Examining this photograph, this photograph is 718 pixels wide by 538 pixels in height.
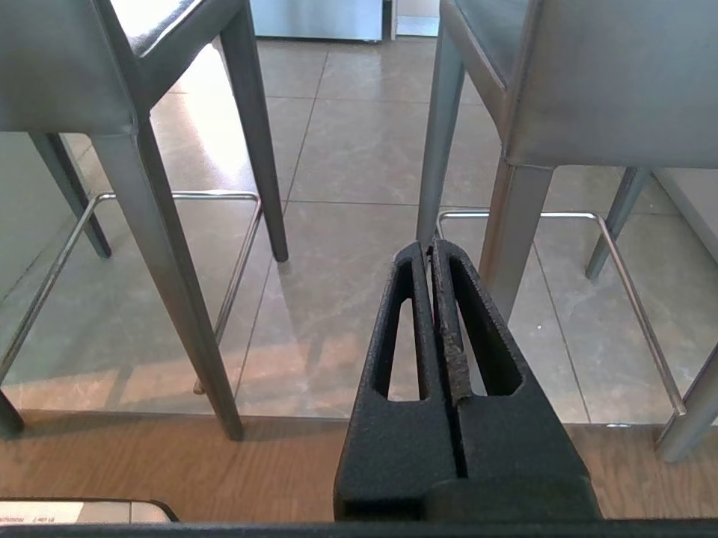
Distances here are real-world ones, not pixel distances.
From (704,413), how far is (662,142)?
471 mm

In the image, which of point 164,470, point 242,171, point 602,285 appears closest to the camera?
point 164,470

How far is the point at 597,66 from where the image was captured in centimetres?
32.5

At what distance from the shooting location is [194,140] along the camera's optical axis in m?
1.45

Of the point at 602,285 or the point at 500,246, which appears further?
the point at 602,285

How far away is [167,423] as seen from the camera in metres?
0.80

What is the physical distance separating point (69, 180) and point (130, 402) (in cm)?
43.8

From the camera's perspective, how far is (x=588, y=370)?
850 mm

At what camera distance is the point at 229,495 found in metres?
0.71

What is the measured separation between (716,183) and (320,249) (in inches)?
34.17

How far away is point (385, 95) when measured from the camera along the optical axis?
166.4 centimetres

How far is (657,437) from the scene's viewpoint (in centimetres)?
75.2

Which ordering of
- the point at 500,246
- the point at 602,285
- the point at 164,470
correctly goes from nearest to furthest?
the point at 500,246, the point at 164,470, the point at 602,285

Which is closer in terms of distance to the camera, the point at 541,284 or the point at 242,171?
the point at 541,284

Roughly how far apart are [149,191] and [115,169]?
33mm

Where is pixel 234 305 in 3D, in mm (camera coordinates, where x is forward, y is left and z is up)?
(978, 245, -72)

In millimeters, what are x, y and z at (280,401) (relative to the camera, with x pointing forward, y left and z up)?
(820, 130, -223)

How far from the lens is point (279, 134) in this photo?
1471 millimetres

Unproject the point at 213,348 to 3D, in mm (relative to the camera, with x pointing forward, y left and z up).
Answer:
(634, 185, -103)

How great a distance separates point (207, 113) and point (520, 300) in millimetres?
1144

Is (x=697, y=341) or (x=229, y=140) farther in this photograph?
(x=229, y=140)

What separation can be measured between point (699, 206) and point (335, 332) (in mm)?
849

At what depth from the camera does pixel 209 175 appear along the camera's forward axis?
1314 millimetres
